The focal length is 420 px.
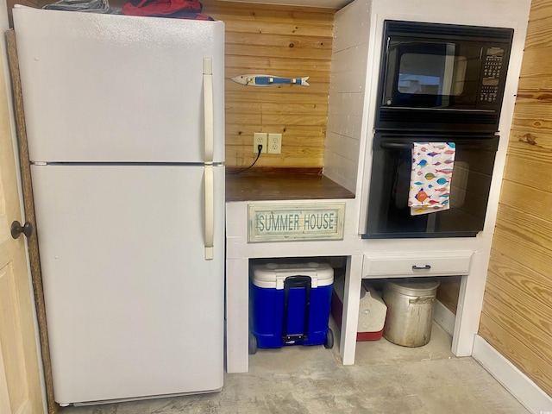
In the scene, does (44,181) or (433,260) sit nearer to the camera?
(44,181)

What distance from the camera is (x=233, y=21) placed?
2.16 metres

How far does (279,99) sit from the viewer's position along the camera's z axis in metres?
2.30

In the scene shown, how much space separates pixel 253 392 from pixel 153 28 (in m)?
1.57

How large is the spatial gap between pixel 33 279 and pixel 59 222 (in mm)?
248

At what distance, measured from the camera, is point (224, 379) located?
6.63 ft

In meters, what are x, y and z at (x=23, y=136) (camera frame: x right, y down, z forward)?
(-0.87, -0.24, 1.45)

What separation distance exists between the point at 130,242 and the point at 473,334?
5.84ft

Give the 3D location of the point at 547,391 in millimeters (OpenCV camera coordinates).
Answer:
(1138, 773, 1772)

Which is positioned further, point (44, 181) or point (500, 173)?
point (500, 173)

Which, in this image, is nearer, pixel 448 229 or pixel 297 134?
pixel 448 229

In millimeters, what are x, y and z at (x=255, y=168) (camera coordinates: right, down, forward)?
(-114, -215, 2367)

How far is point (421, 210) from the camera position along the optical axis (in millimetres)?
1892

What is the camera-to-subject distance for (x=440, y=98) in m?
1.84

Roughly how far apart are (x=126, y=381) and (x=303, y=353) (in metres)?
0.91

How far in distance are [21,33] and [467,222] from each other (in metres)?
1.95

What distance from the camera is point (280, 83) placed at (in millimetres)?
2240

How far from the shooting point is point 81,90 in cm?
144

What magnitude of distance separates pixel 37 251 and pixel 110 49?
773 mm

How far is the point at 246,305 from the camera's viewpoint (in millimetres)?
1985

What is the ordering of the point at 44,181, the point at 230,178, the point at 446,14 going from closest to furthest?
the point at 44,181 < the point at 446,14 < the point at 230,178

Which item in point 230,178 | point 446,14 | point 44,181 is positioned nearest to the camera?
point 44,181

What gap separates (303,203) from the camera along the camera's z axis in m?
1.89
